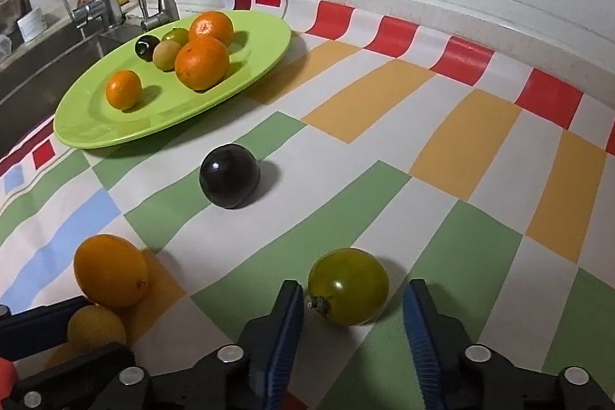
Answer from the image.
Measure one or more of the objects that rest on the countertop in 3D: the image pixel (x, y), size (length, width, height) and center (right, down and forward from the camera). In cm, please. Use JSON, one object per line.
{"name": "green tomato", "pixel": [348, 286], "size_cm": [2.7, 2.2, 2.3], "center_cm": [1.4, 3.2, 11.7]}

